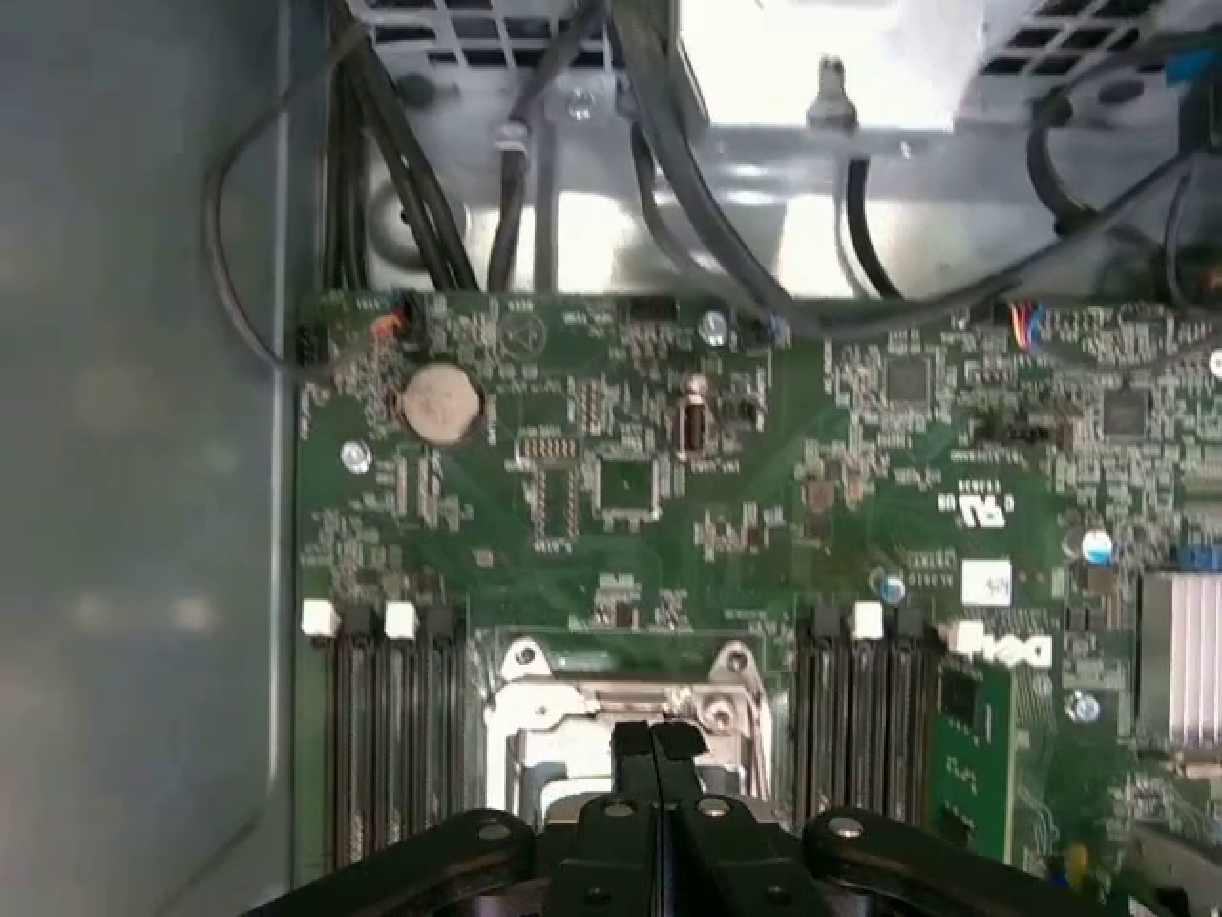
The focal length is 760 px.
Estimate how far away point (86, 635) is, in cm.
12.7
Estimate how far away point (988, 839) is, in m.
0.17
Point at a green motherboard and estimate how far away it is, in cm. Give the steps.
Position in the image: (919, 526)
Opposite edges: (298, 585), (1180, 600)
Size in pixels = √((1180 - 298)² + (600 - 585)²) = 882 px
Actual size ≈ 22.7 cm
Distance = focal length × actual size / size in pixels = 760 × 22.7 / 882 = 19.6 cm
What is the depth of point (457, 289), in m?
0.21
